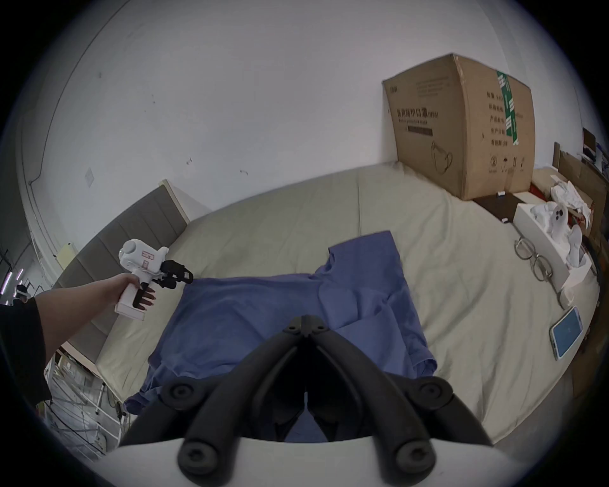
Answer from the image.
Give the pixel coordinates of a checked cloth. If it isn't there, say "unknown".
unknown
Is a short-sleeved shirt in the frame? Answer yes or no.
yes
